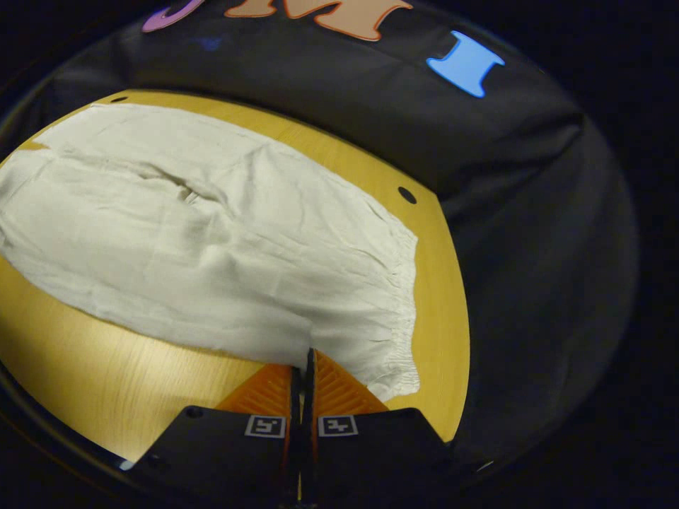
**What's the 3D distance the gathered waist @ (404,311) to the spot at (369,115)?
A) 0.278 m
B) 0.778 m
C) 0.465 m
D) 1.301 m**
C

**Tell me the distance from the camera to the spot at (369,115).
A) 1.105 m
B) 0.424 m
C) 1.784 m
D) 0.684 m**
B

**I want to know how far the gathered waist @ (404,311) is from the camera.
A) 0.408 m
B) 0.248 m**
B

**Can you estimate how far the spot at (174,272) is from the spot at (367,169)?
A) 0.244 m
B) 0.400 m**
B

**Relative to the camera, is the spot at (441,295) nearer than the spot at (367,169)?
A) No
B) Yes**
B

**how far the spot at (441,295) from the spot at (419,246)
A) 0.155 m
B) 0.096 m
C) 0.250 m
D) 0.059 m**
B

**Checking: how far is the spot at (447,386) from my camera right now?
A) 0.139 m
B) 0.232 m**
B

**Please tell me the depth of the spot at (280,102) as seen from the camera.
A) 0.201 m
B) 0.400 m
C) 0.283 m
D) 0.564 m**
B

